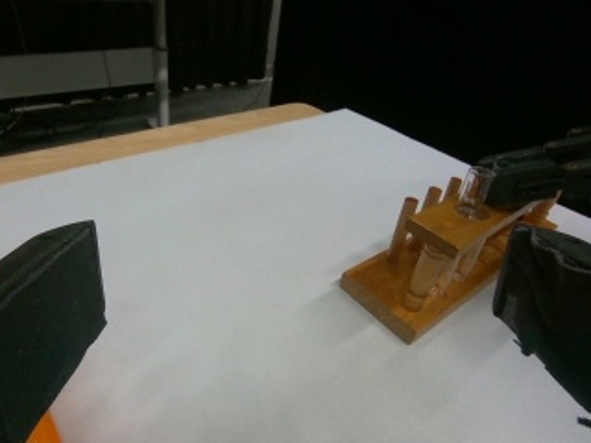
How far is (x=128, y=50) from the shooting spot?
162.9 centimetres

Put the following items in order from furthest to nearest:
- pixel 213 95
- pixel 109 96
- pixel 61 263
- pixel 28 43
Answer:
pixel 213 95
pixel 109 96
pixel 28 43
pixel 61 263

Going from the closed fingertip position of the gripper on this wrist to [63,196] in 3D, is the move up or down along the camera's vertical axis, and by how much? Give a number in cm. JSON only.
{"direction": "up", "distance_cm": 3.1}

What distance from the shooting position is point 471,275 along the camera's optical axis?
331 millimetres

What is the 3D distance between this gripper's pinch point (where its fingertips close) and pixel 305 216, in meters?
0.274

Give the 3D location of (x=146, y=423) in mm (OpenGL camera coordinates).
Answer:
(-79, -107, -205)

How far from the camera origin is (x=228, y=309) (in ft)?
0.913

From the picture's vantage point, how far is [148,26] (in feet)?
6.301

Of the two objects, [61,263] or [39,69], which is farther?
[39,69]

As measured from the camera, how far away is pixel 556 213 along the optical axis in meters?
0.467

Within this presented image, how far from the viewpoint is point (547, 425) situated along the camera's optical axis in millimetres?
248

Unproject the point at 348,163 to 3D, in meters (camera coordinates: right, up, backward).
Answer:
(0.063, 0.071, -0.499)

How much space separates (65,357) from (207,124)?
0.544 metres

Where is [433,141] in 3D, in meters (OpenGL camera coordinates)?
(0.362, 0.213, -1.098)

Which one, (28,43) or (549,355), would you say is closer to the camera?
(549,355)

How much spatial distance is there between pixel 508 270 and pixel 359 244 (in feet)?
0.925

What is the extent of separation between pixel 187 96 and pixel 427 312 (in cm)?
232.1

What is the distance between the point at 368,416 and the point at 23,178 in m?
0.398

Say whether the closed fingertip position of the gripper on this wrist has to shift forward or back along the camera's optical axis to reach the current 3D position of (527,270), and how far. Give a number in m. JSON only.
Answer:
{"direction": "back", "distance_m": 0.034}

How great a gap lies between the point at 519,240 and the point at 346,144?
1.554ft

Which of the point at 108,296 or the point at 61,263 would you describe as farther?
the point at 108,296

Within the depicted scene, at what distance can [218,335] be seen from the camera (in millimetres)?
259

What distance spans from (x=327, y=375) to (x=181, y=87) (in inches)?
93.35

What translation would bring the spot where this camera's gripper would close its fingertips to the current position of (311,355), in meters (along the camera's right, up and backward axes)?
(0.010, -0.078, -0.145)

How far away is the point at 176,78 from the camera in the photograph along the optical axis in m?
2.282

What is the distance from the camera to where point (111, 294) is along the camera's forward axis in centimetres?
27.0

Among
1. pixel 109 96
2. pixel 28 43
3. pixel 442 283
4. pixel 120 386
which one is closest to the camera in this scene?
pixel 120 386
